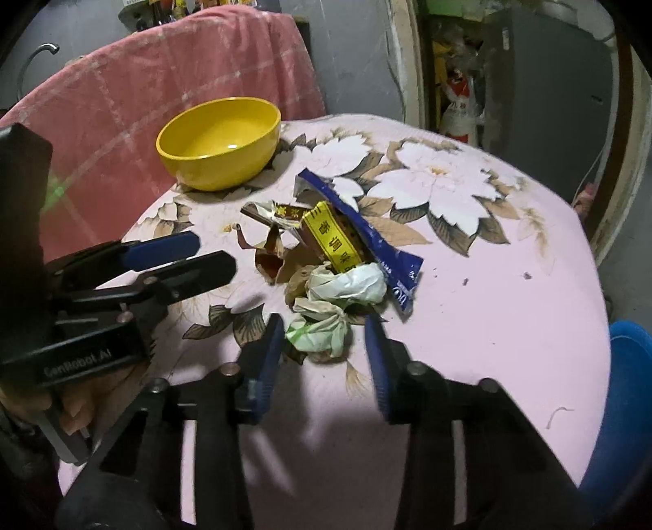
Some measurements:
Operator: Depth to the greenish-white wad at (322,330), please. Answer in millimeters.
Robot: around 113 millimetres
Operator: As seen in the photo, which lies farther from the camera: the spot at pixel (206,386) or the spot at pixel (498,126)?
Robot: the spot at pixel (498,126)
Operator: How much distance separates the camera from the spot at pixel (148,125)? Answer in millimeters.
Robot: around 220 millimetres
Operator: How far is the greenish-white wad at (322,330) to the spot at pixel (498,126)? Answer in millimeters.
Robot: around 1221 millimetres
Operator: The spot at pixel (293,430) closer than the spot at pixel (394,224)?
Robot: yes
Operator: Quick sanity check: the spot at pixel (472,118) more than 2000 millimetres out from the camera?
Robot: no
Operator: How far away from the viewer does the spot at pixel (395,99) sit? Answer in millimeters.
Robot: around 507 millimetres
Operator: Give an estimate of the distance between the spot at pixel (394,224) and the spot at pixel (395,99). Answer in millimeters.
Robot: around 511 millimetres
